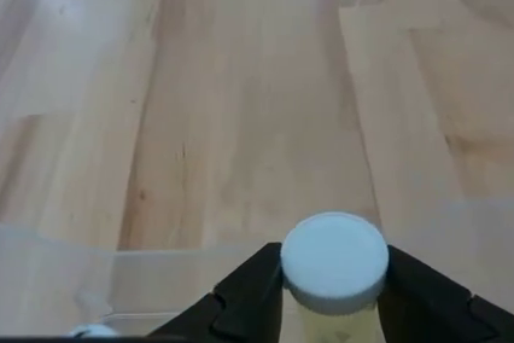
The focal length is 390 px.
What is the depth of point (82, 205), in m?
0.220
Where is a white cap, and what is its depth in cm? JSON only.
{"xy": [334, 255], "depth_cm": 9.6}
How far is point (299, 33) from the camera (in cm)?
29.1
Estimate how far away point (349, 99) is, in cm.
25.2
